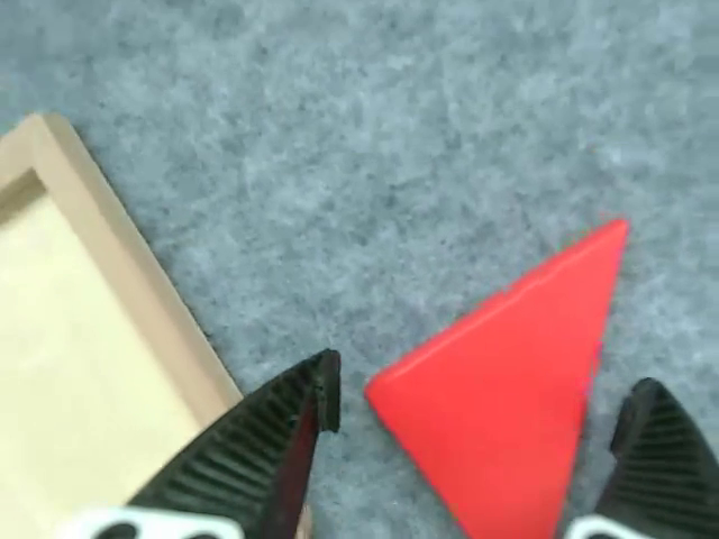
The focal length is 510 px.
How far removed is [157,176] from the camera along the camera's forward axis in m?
0.13

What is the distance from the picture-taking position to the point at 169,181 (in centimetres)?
12.7

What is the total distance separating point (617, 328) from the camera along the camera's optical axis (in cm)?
11.2

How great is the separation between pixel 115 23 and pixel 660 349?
0.14 meters

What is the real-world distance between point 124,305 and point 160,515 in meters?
0.07

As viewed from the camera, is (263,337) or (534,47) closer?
(534,47)

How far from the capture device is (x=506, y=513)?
123mm

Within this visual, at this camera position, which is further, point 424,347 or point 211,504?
point 424,347

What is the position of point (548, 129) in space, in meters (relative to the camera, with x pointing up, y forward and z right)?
(0.029, 0.105, 0.036)

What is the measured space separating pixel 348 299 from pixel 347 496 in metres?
0.06

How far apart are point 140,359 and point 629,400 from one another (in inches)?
4.78

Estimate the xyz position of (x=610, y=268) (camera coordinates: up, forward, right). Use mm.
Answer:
(0, 104, 49)

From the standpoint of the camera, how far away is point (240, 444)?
3.60 inches

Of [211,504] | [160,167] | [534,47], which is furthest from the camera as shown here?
[160,167]

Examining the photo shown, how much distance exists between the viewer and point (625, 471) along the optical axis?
0.08 m

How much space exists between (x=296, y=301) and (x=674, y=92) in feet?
0.31

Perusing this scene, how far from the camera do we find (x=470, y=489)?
0.404 ft

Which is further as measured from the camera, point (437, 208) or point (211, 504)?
point (437, 208)

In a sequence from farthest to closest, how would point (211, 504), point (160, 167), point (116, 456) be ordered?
1. point (116, 456)
2. point (160, 167)
3. point (211, 504)

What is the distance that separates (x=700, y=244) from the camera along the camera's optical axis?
10.5 cm

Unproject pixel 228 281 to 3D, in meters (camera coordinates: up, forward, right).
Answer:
(-0.003, 0.130, -0.037)

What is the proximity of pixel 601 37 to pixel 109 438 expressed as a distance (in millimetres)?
160

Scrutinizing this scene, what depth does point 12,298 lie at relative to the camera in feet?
0.47
